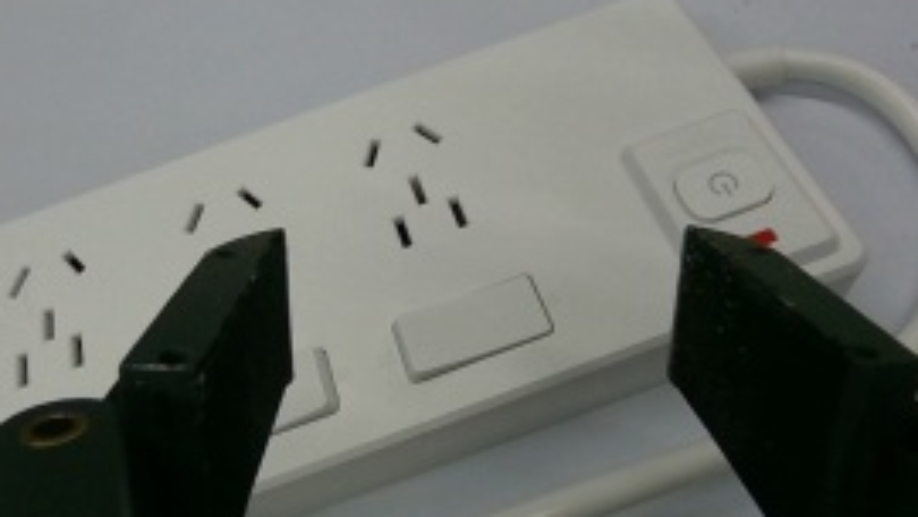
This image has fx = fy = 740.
What's the minimum gripper opening that fits around the power button?
[A] 141 mm
[B] 70 mm
[C] 17 mm
[D] 35 mm
C

Let me know the depth of the power button.
[A] 524 mm
[B] 149 mm
[C] 345 mm
[D] 227 mm
B

